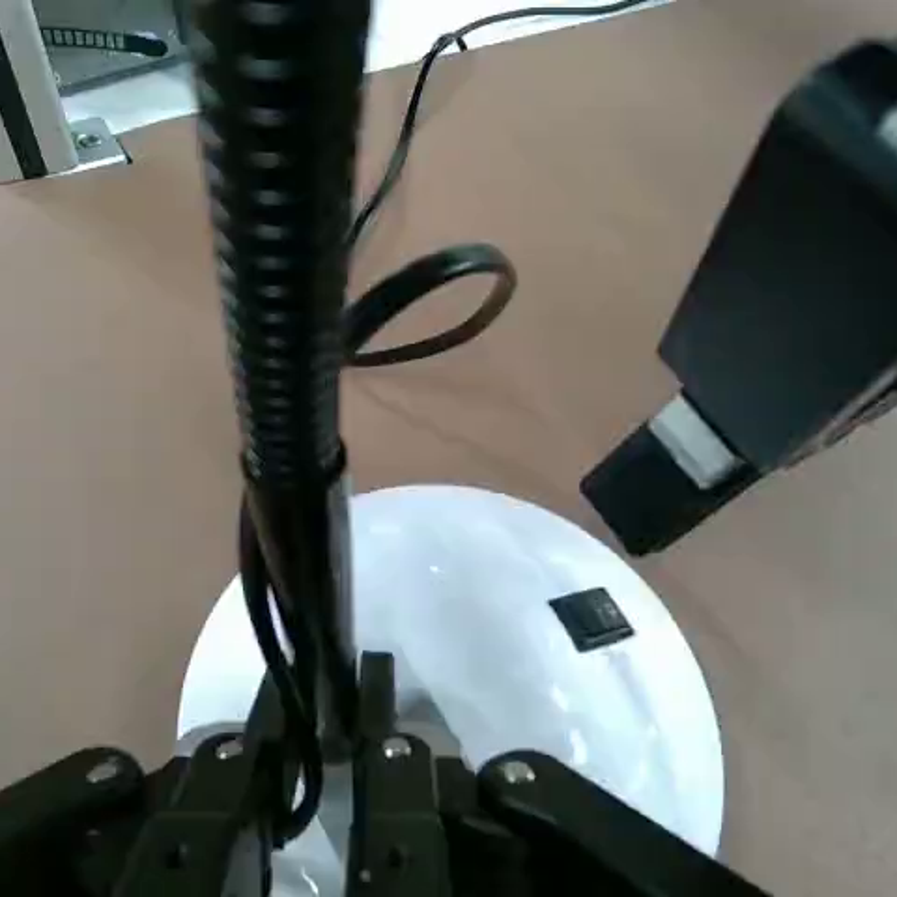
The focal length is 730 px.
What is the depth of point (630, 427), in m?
0.265
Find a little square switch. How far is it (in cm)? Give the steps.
Pixel: (583, 615)
Edges: (576, 593), (609, 645)
Size in pixels = √((609 − 576)² + (645 − 593)²) = 62 px
Real size ≈ 1.6 cm
Depth = focal length × real size ÷ size in pixels = 730 × 1.6 ÷ 62 = 18.8 cm
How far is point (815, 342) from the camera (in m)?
0.094
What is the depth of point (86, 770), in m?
0.102
